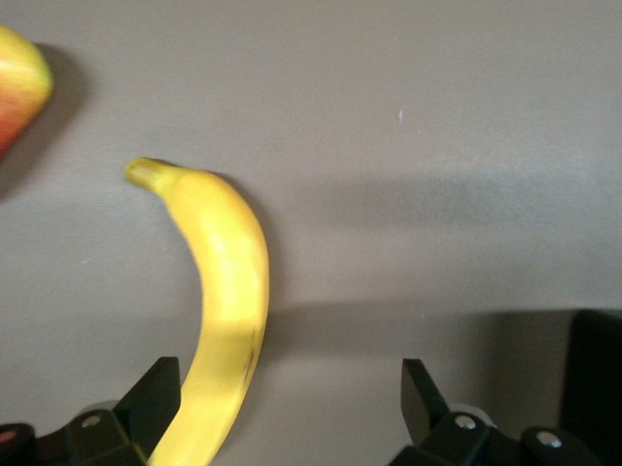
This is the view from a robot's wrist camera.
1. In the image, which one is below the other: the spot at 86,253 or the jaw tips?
The jaw tips
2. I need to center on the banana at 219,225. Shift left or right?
Left
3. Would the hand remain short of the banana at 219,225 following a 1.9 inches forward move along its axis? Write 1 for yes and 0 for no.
0
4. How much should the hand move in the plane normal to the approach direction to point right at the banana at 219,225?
Left by 1.5 inches / up by 2.6 inches
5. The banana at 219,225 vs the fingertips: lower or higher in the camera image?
Higher
